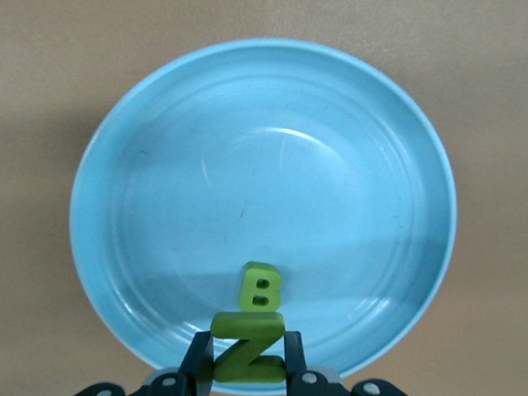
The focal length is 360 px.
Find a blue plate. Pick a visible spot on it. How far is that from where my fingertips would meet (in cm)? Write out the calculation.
Where the fingertips would meet: at (247, 350), depth ~ 16.4 cm
Blue plate: at (280, 153), depth ~ 18.7 cm
Ahead = object depth - fingertip depth = 18.7 - 16.4 = 2.3 cm
Right of the fingertips ~ 1.6 cm
Down from the fingertips ~ -9.5 cm
Total distance = sqrt(ahead**2 + right**2 + down**2) = sqrt(2.3**2 + 1.6**2 + (-9.5)**2) = 9.9 cm
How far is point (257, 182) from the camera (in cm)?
19.1
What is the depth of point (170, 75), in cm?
15.4
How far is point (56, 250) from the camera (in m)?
0.201
